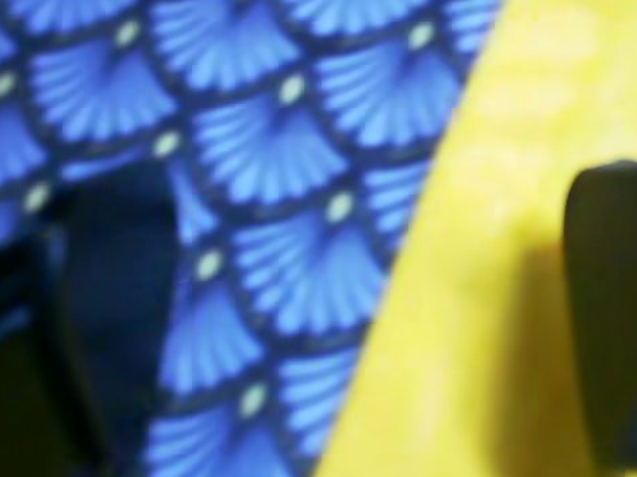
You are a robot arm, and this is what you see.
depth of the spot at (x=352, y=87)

14.7 cm

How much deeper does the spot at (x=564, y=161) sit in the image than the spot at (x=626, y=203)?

4.7 cm

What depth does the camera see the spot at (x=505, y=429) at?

12.3 cm

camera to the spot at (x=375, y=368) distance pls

13.0 cm

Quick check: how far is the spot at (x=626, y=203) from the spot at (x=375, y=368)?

5.8 cm

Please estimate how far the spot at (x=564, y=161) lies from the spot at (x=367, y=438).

6.3 cm

